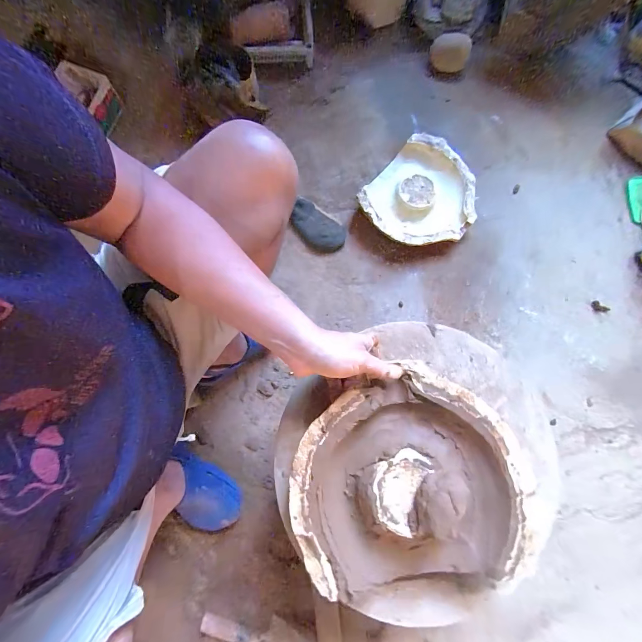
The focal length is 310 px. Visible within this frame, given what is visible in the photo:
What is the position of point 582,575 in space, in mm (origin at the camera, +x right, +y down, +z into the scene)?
(566, 548, 668)

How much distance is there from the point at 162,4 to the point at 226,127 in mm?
310

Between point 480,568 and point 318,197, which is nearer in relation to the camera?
point 480,568

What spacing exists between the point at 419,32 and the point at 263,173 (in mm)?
972

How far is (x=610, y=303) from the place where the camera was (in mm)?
765

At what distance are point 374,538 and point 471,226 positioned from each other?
710mm

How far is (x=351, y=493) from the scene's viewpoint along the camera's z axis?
405mm

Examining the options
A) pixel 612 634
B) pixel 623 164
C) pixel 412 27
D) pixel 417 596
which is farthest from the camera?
pixel 412 27

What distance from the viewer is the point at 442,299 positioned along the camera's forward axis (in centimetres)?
77.7

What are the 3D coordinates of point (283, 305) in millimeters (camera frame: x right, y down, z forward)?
(-42, -17, 343)

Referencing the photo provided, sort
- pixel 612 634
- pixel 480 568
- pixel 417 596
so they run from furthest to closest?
1. pixel 612 634
2. pixel 417 596
3. pixel 480 568

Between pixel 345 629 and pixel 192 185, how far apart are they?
0.885m

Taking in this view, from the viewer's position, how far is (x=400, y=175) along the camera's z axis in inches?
30.63

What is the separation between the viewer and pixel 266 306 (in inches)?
13.14

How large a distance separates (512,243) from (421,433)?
644 millimetres

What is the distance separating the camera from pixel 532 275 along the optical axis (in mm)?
782

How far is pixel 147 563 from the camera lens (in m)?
0.661

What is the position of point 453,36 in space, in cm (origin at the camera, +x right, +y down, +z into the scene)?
(38.3, -82.2, 87.5)

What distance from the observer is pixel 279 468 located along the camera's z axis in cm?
44.6

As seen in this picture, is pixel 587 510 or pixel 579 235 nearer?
pixel 587 510

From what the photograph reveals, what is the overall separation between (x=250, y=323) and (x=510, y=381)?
394 mm

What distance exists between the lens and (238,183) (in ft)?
1.197

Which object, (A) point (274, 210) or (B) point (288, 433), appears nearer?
(A) point (274, 210)
